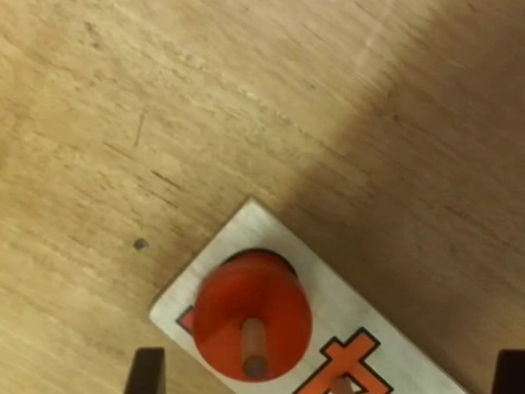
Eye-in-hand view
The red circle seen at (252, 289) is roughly 39 millimetres across.
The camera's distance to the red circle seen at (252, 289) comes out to 192 millimetres.
